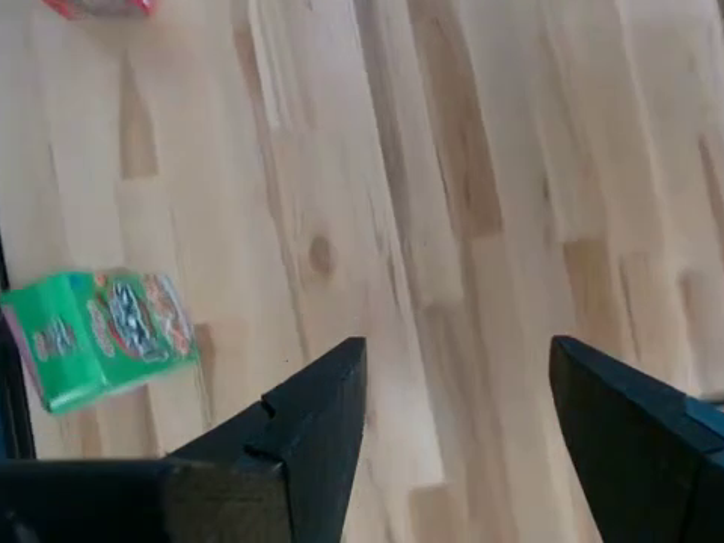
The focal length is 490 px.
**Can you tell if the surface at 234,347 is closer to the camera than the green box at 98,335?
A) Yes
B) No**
B

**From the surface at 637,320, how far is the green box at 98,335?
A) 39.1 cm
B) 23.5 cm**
A

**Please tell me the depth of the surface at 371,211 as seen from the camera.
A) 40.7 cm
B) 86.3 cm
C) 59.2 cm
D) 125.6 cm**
A

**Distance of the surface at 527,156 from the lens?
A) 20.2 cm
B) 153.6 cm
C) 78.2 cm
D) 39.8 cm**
D

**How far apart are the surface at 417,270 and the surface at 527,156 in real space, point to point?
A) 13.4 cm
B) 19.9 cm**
A

